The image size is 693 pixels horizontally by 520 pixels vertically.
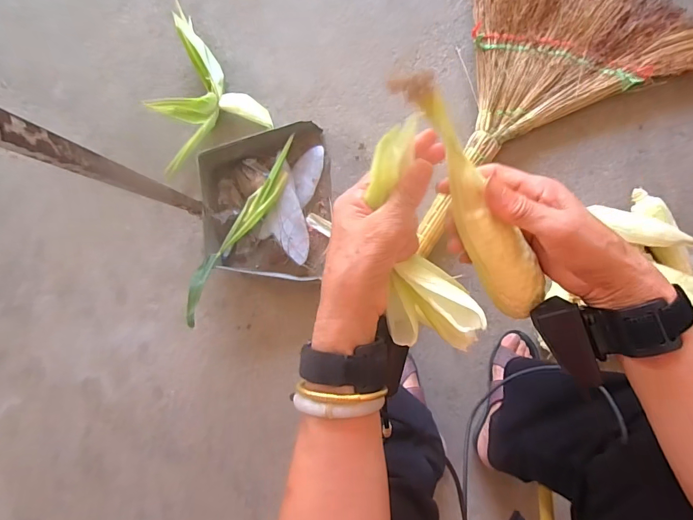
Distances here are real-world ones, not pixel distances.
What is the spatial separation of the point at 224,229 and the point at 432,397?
51.9cm

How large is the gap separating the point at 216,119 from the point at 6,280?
0.582 metres

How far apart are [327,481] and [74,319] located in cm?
84.6

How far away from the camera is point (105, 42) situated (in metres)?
0.855

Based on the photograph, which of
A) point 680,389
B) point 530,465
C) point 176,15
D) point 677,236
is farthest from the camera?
point 176,15

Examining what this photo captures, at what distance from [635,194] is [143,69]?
1.008 m

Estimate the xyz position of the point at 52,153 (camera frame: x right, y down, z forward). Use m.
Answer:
(-0.212, -0.078, 0.303)

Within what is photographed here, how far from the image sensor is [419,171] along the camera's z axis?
0.265 metres

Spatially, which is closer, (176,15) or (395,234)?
(395,234)

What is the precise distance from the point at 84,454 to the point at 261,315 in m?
0.468

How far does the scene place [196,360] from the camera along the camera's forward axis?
848 mm

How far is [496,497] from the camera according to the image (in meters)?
0.729

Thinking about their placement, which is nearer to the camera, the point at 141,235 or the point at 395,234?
the point at 395,234

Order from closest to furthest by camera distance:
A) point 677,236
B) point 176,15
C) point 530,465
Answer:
point 530,465, point 677,236, point 176,15

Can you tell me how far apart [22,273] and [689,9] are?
145.1 centimetres

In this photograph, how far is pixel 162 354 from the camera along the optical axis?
84.1cm

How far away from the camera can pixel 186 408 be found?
0.846 meters

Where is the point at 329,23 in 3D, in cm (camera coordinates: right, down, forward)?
(-3.0, -48.9, 81.0)

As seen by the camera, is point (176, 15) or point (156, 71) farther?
point (156, 71)

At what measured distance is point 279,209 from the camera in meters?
0.762

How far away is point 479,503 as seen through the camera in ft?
2.415

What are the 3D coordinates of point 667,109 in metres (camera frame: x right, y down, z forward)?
(0.592, -0.277, 0.673)

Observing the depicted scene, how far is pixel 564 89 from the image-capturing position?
68.6 centimetres
